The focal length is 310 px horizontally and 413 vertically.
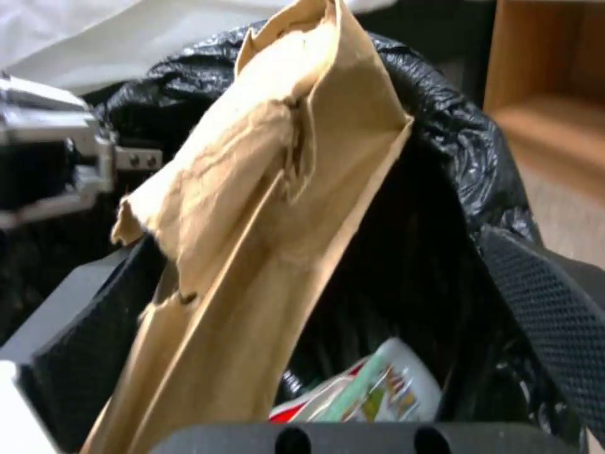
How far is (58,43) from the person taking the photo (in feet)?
1.287

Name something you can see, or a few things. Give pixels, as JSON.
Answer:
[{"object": "brown paper", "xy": [264, 220]}]

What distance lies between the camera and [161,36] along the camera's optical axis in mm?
446

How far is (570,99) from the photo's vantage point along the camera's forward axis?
728 mm

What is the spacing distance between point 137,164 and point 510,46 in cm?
80.7

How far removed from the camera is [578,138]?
617mm

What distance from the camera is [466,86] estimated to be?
2.524ft

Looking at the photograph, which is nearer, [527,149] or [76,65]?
[76,65]

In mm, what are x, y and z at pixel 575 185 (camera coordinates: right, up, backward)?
(547, 62, -604)

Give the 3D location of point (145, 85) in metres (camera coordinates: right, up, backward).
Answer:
(-0.091, 0.062, -0.180)

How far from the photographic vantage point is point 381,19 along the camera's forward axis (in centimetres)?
59.2

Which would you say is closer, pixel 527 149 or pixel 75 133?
pixel 75 133

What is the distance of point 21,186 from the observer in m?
0.151

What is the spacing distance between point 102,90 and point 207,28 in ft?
0.559

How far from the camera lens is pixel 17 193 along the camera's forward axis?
15.0cm

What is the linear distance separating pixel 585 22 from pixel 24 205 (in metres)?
1.054

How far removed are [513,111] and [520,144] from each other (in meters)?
0.083

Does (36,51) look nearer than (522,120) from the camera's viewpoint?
Yes
